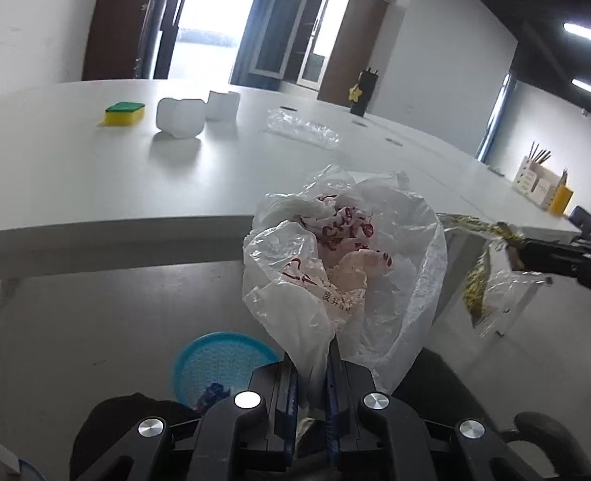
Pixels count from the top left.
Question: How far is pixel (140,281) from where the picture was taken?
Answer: 45.0 inches

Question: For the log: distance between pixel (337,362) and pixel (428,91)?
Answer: 122.8 inches

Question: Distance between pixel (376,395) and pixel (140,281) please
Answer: 49.5 inches

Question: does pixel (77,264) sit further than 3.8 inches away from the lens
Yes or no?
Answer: yes

